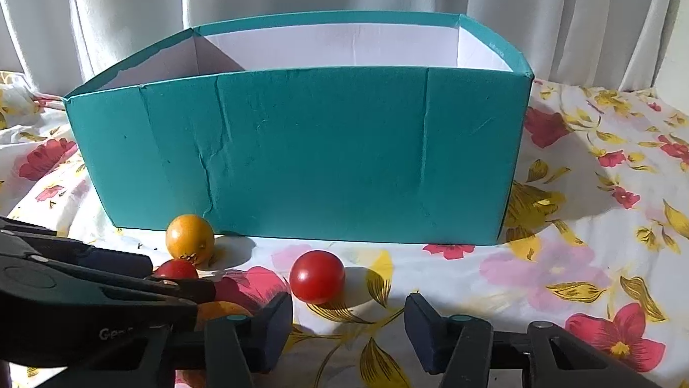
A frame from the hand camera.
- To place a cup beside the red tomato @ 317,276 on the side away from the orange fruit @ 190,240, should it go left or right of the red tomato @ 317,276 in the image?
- Right
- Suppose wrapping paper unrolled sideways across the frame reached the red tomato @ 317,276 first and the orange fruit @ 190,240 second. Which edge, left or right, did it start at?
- Right
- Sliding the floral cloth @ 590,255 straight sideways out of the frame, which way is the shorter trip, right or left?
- Right
